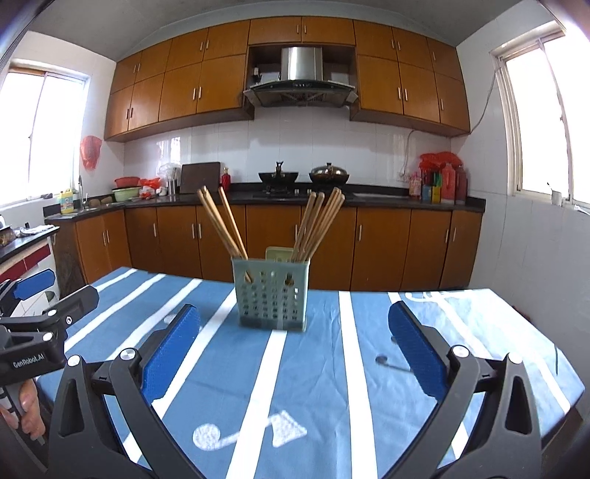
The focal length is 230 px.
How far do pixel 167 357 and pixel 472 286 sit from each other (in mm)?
2222

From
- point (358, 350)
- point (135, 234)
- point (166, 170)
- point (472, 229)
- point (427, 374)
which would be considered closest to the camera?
point (427, 374)

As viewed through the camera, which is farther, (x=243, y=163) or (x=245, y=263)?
(x=243, y=163)

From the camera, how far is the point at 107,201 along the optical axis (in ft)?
5.743

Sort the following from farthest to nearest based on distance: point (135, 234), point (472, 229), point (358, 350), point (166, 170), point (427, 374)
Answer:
point (166, 170) → point (135, 234) → point (472, 229) → point (358, 350) → point (427, 374)

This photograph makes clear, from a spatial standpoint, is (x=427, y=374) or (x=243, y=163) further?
(x=243, y=163)

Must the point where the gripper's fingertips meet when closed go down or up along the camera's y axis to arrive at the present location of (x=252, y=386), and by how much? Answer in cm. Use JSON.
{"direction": "down", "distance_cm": 17.0}

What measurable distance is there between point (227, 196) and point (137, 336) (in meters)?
1.481

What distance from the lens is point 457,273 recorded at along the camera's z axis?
1567mm

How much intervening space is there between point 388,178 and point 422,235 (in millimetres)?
709

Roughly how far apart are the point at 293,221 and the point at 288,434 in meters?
1.381

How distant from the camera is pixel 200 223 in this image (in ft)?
5.099

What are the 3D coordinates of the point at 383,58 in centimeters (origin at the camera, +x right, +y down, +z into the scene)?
(74.0, -150.8, 134.2)

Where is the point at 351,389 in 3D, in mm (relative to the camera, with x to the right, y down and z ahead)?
(79, 211, 263)

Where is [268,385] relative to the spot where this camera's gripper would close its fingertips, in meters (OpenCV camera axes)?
(-0.039, 0.169, 0.144)

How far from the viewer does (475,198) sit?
4.935 ft

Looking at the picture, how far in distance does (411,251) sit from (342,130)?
47.92 inches

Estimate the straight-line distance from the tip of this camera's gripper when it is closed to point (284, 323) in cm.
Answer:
29.6

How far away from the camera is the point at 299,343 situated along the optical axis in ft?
1.210

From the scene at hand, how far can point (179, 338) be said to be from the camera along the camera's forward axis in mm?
89

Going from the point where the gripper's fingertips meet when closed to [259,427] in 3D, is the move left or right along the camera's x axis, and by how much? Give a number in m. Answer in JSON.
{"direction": "left", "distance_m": 0.044}

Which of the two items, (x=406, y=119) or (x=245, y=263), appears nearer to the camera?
(x=245, y=263)

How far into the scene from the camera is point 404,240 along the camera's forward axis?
1524mm

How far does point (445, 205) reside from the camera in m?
1.505

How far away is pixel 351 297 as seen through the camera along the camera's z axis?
1.735 ft

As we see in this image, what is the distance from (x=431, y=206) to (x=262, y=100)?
1.596m

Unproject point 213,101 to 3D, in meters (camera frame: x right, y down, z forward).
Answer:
(-0.656, -1.112, 1.506)
